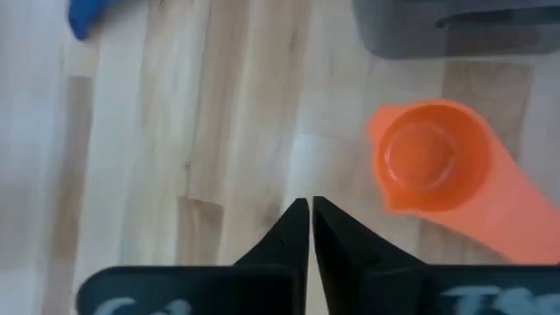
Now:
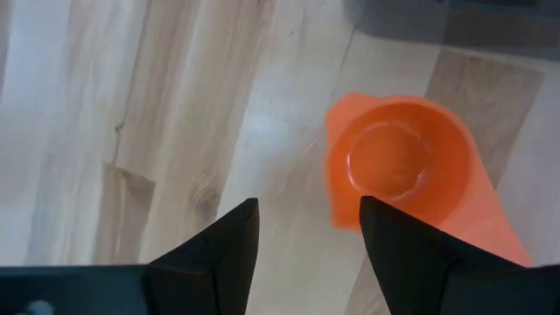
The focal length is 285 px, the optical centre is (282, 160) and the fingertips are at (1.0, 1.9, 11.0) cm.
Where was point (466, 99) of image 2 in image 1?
[476, 95]
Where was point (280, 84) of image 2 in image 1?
[317, 108]
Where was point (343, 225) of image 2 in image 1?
[398, 208]
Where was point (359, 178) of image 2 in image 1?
[399, 171]
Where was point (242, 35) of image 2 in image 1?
[282, 75]
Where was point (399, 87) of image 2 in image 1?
[418, 95]
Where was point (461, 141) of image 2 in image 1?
[480, 128]
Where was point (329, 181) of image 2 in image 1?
[379, 176]
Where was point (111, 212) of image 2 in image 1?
[187, 238]
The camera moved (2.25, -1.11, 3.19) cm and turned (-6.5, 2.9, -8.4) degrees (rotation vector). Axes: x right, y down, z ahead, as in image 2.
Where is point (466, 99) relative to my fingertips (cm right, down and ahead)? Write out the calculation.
Same point in image 1: (476, 95)
Lens distortion: small
With the camera's turn undone = (476, 95) rotated by (6.5, -2.9, 8.4) degrees = (470, 91)
Parallax in y = 91 - 99 = -8 px, too small to triangulate
Depth ≈ 13.4 cm
Right of the camera ≈ 8.8 cm
Down from the camera ≈ -2.9 cm
From the fingertips = (right, down, depth) - fingertips = (8.8, -2.9, 13.4) - (1.0, 1.9, 11.0) = (7.8, -4.8, 2.4) cm
If I closed now, would that point be between the fingertips? no
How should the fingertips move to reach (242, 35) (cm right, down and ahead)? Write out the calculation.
Same point in image 1: (282, 75)
Lens distortion: small
With the camera's turn undone = (282, 75) rotated by (6.5, -2.9, 8.4) degrees = (283, 38)
Parallax in x = 283 - 242 = 41 px
Pixels from centre = 283 - 282 = 1 px
Depth = (focal length · move right - pixels from centre · move ahead) / parallax = (285 · 2.25 - 1 · 3.19) / 41 = (641.25 - 3.19) / 41 = 638.06 / 41 = 15.6 cm
Right of the camera = (x - centre x) · depth / focal length = (242 - 282) · 15.6 / 285 = -2.2 cm
Down from the camera = (y - centre y) · depth / focal length = (35 - 160) · 15.6 / 285 = -6.8 cm
From the fingertips = (right, down, depth) - fingertips = (-2.2, -6.8, 15.6) - (1.0, 1.9, 11.0) = (-3.2, -8.7, 4.6) cm
If I closed now, would that point be between the fingertips? no
